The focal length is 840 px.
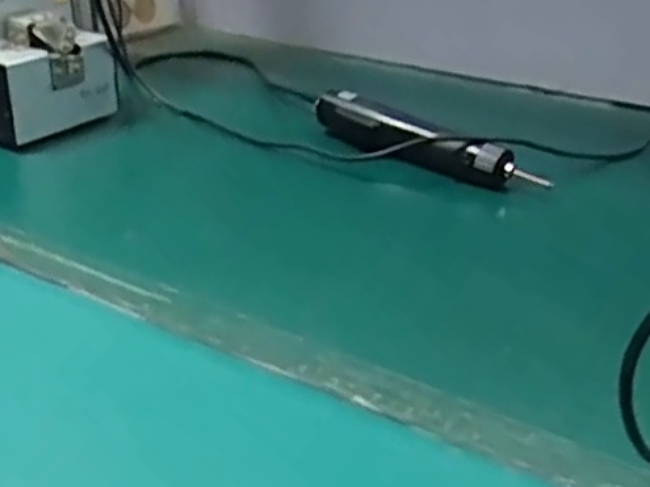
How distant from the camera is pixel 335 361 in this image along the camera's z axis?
0.477 m

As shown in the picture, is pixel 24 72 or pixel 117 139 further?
pixel 117 139

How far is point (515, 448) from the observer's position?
41.8 cm

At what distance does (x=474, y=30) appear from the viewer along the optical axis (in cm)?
99.1

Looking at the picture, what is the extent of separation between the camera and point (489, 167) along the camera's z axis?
704mm

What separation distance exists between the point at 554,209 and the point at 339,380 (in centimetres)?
32.3

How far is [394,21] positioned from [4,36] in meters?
0.500

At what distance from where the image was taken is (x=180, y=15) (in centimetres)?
115.3

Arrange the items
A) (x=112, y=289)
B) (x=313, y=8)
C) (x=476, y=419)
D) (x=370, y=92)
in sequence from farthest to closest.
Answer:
(x=313, y=8)
(x=370, y=92)
(x=112, y=289)
(x=476, y=419)

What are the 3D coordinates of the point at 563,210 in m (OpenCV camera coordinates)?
(0.200, -0.028, 0.712)

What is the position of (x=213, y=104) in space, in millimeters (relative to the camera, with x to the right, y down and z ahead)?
(-115, -143, 858)

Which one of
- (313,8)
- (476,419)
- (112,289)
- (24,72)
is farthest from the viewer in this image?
(313,8)

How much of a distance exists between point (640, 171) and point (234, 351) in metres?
0.430

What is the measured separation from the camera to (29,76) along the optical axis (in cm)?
73.2

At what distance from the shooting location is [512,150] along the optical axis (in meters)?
0.712

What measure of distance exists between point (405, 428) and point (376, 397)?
0.029 metres

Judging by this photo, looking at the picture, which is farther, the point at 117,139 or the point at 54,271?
the point at 117,139

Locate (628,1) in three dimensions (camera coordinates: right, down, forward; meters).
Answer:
(0.279, -0.223, 0.778)

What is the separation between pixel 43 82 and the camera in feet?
2.448

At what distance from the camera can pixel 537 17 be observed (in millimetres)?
902

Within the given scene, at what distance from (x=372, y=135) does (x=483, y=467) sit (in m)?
0.417

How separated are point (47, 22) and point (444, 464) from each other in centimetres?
56.4

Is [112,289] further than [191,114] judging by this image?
No
